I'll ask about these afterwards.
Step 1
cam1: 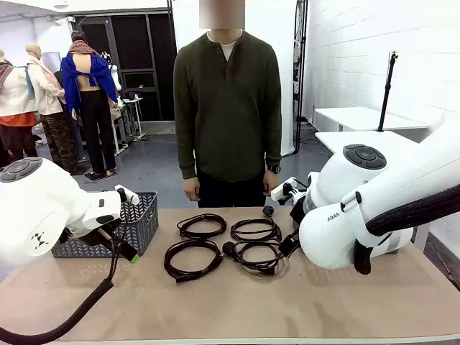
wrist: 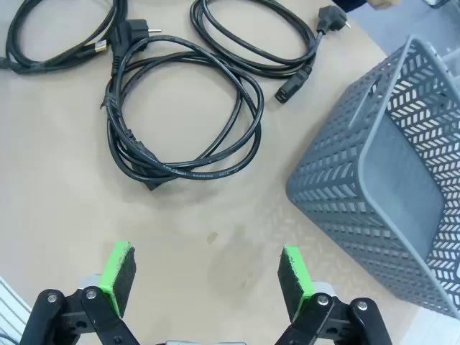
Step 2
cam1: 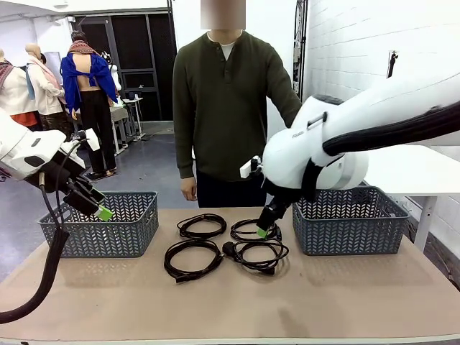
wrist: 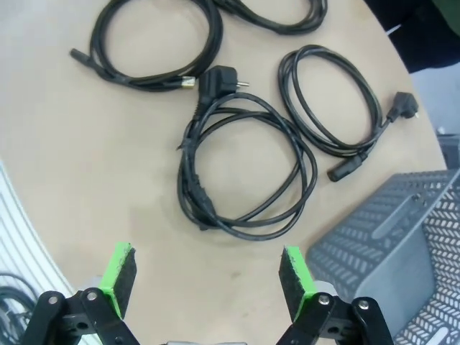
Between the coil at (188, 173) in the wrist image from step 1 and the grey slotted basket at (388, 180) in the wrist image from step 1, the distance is 10.7in.
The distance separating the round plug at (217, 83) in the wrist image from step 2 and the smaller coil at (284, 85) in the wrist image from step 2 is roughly 3.5in.
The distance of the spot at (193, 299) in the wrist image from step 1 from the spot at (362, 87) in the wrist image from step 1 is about 11.3in.
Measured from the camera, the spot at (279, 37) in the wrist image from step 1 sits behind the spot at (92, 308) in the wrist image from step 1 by 8.9in.
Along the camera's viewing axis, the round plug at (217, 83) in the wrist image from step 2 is 10.4in out.
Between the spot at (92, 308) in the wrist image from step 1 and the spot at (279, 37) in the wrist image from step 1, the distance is 13.4in.
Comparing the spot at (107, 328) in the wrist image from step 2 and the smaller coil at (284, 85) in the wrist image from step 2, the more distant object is the smaller coil at (284, 85) in the wrist image from step 2.
